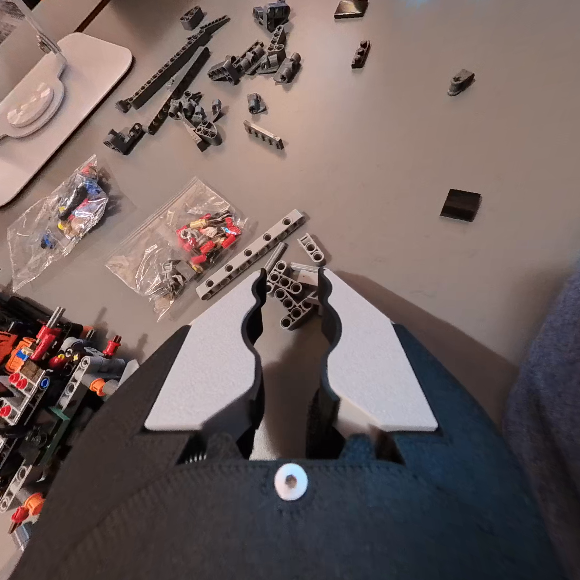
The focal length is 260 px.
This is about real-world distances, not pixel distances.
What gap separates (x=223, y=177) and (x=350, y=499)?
8.54 inches

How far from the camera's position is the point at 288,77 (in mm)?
221

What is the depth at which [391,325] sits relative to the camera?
0.301 ft

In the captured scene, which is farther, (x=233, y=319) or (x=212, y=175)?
(x=212, y=175)

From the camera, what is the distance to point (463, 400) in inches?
2.61

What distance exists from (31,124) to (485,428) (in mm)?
459

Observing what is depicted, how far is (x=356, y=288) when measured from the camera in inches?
6.09

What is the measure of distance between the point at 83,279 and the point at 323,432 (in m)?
0.218

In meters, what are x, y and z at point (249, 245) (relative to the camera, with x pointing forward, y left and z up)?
(0.174, 0.026, 0.029)

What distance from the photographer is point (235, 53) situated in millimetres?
257

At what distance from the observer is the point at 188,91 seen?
0.243 meters

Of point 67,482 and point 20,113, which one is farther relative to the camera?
point 20,113

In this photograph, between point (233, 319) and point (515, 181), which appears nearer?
point (233, 319)

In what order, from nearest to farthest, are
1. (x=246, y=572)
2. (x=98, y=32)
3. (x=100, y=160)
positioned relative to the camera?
1. (x=246, y=572)
2. (x=100, y=160)
3. (x=98, y=32)

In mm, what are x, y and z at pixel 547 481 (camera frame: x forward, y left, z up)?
(103, -105, -78)

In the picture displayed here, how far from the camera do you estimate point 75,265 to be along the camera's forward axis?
223 mm

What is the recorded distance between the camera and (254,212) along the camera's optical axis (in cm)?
19.2

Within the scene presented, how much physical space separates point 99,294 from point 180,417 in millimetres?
189

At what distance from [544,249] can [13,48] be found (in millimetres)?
680

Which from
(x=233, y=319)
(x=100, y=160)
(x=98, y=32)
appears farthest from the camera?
(x=98, y=32)

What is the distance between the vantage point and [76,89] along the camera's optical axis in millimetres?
308

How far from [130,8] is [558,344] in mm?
541

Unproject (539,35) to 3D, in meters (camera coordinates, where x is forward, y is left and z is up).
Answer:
(0.175, -0.162, 0.164)
